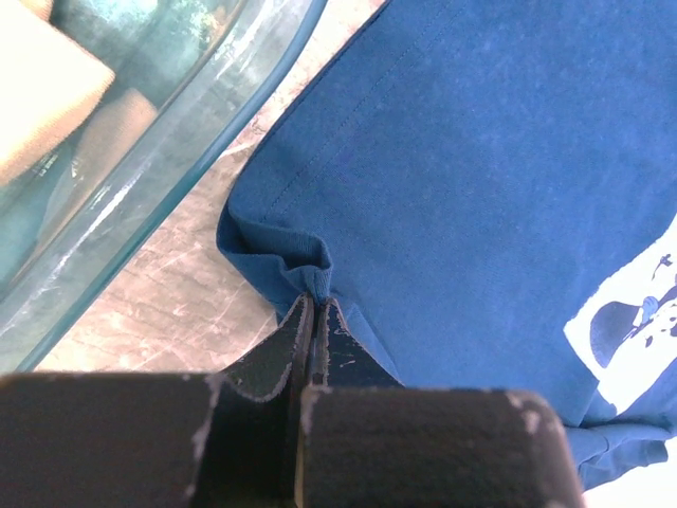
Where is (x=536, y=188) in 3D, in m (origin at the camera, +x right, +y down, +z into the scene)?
(0.118, -0.040, 0.243)

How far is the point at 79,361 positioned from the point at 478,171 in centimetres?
21.4

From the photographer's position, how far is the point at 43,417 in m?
0.03

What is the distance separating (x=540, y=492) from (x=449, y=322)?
23.9cm

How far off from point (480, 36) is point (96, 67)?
0.530 feet

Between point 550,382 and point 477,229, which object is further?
point 550,382

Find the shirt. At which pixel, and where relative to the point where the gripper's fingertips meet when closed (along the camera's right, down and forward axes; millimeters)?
(476, 160), offset (80, -68, 68)

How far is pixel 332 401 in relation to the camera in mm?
32

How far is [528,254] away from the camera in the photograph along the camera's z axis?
0.26 meters

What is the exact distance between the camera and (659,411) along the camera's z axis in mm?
449

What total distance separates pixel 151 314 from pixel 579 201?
258 mm

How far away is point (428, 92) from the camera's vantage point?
192 mm

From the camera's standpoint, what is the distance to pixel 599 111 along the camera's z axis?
0.24 m

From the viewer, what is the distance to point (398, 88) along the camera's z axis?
0.19 m

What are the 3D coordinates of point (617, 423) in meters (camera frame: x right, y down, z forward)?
(0.284, 0.169, 0.414)

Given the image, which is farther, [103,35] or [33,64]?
[103,35]

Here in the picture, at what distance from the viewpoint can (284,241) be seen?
17.7 centimetres

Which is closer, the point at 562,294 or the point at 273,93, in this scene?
the point at 273,93
